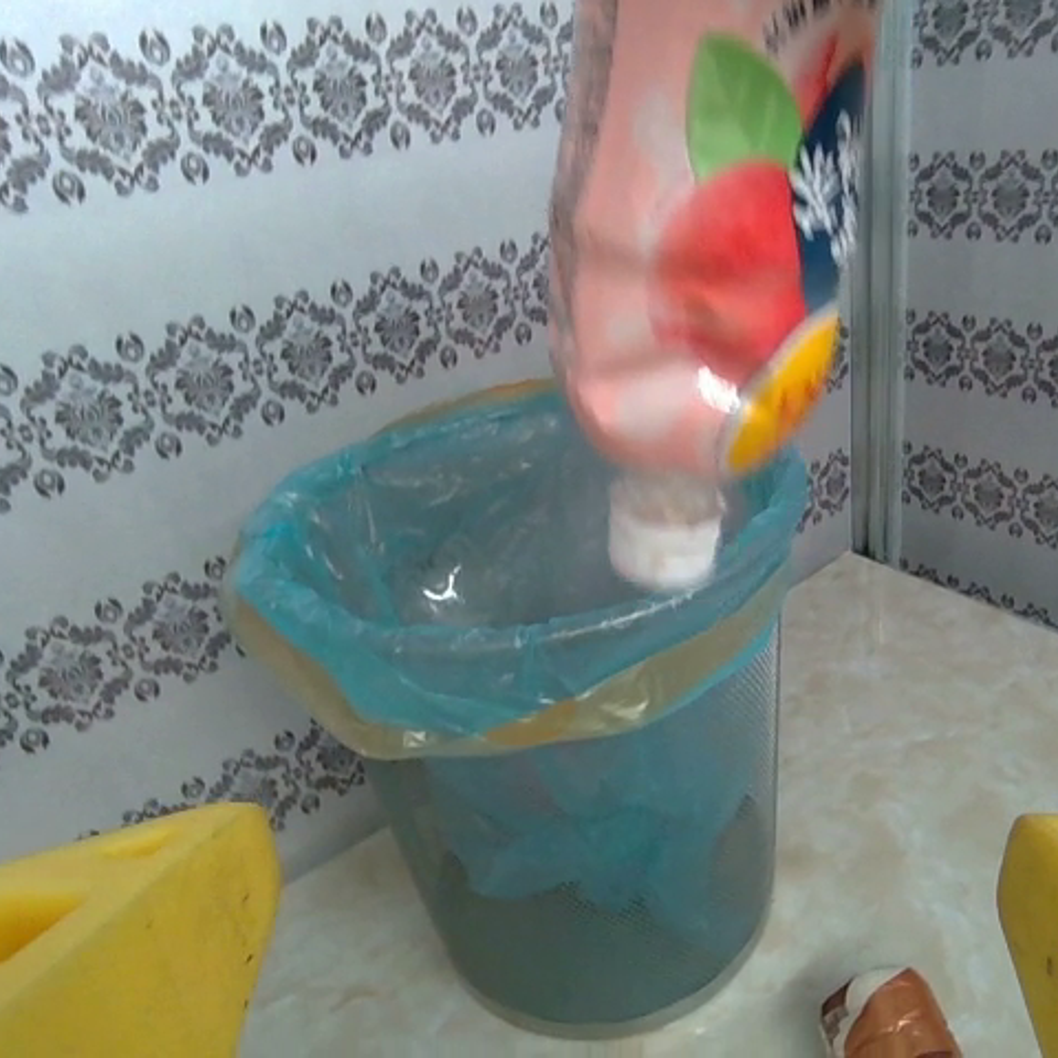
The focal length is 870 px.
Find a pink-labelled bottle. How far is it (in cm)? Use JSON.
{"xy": [713, 148], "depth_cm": 16.7}
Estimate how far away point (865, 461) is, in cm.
88.1
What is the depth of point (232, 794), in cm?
56.0
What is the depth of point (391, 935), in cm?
54.5
